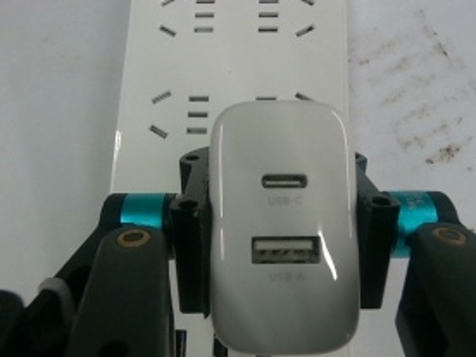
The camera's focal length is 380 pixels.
So how long's the white USB charger at (x=281, y=228)? Use centimeters.

6.0 cm

How wide is the white USB charger at (x=281, y=228), so I know how far to open the claw? Use centimeters.

3.4 cm

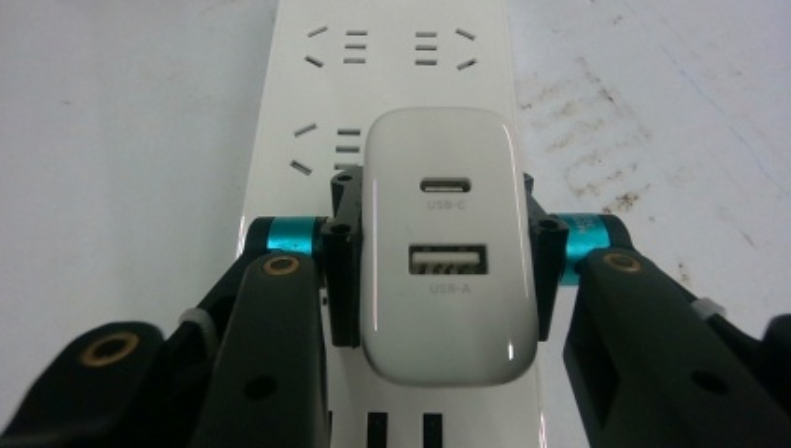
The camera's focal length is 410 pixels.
So how long's the white charger at (x=452, y=247)? Use centimeters.

5.8 cm

How wide is the white charger at (x=452, y=247), so I know how far to open the claw? Use centimeters.

3.3 cm

